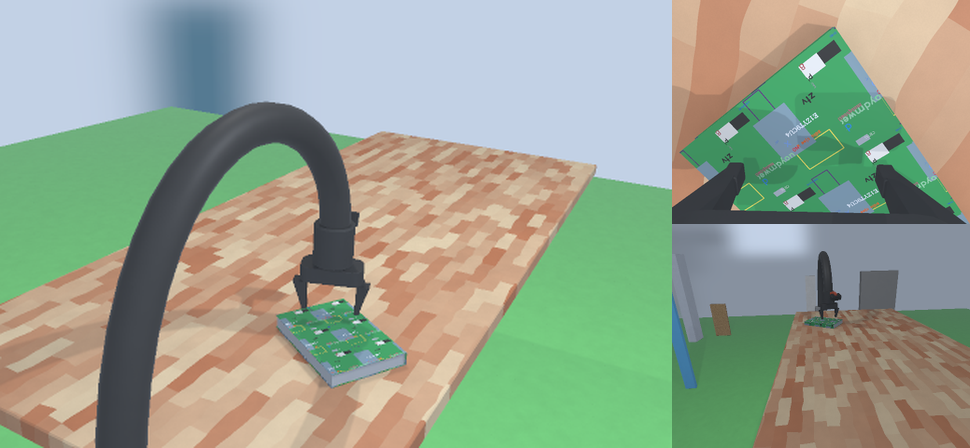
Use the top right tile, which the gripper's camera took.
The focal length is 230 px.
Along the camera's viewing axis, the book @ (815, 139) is 0.14m out.
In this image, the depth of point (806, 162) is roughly 0.15m.
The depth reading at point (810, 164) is 0.15m.
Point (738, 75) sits 0.15m from the camera.
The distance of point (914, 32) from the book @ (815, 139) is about 0.09m.
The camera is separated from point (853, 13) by 0.14m.
